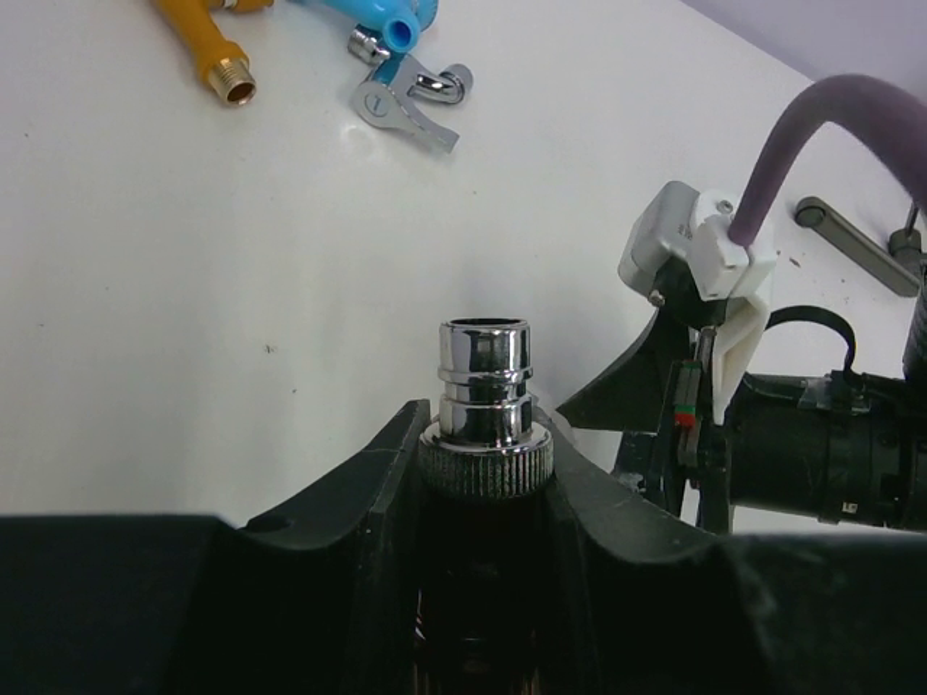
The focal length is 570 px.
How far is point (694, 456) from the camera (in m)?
0.205
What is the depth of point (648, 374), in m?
0.288
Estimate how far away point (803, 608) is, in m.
0.031
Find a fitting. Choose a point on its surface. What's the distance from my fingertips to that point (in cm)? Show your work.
Where the fingertips would meet: pixel (474, 421), depth ≈ 14.9 cm
Fitting: pixel (484, 452), depth ≈ 9.8 cm
Ahead = object depth − fingertip depth = 9.8 − 14.9 = -5.1 cm
Right of the fingertips ≈ 0.1 cm
Down from the fingertips ≈ -0.1 cm
Straight-line distance = √(ahead² + right² + down²) = √((-5.1)² + 0.1² + (-0.1)²) = 5.1 cm
